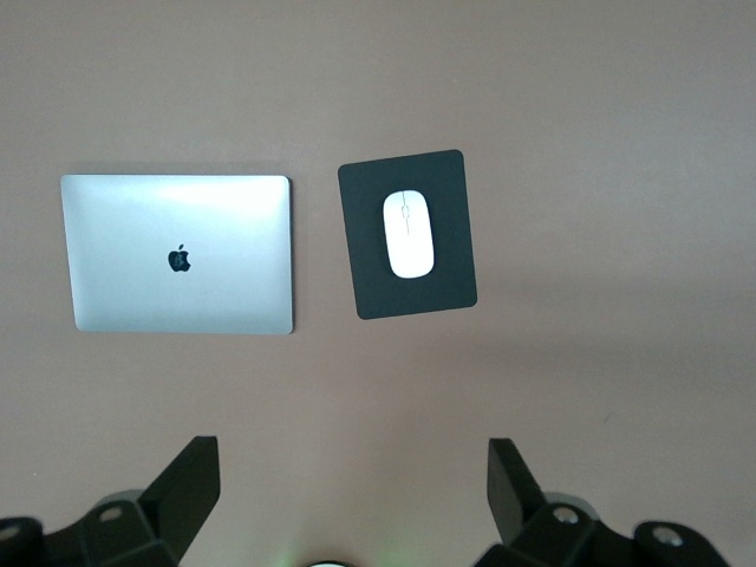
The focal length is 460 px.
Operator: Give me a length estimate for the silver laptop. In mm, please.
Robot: 304
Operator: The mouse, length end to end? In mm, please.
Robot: 114
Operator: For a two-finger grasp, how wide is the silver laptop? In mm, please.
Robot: 210
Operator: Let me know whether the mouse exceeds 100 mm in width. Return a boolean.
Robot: False
